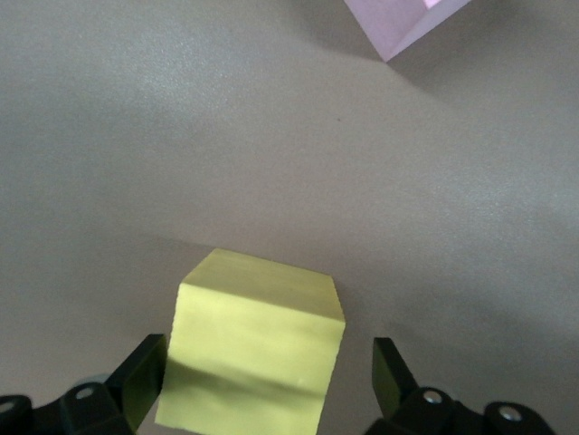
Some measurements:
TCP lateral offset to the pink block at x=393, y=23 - Right: 2.0 inches.
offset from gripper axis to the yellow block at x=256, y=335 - Left: 0.1 inches; up: 0.9 inches.
